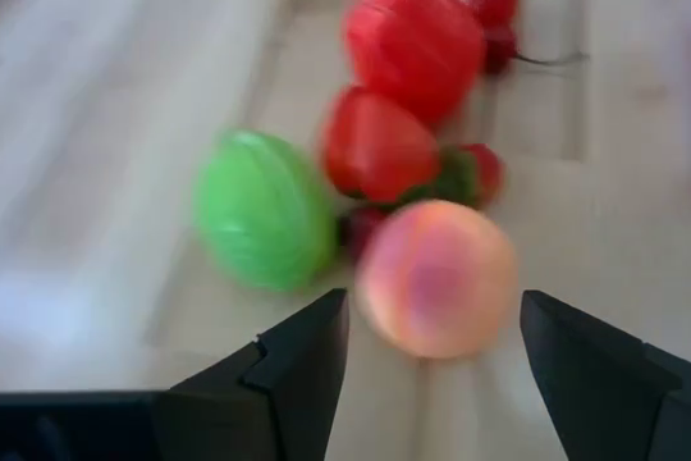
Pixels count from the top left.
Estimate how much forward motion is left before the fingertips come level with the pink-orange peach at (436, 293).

1.7cm.

